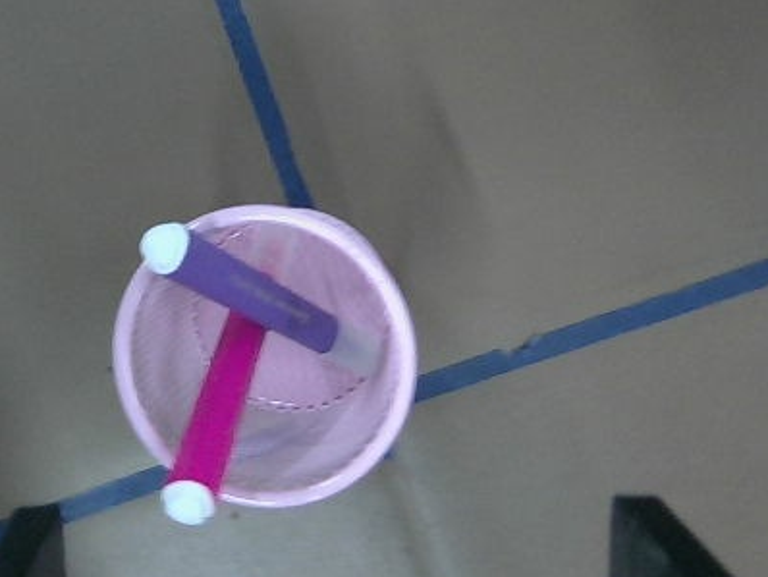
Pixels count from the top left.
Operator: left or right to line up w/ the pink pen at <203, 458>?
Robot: left
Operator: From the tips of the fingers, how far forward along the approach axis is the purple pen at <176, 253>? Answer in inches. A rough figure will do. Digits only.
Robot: 3
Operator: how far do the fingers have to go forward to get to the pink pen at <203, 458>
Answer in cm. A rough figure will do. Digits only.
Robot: 9
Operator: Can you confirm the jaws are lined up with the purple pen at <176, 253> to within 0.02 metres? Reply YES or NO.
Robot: NO
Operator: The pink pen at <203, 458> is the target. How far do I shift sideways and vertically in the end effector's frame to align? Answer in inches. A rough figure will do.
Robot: 1 to the left; 1 down
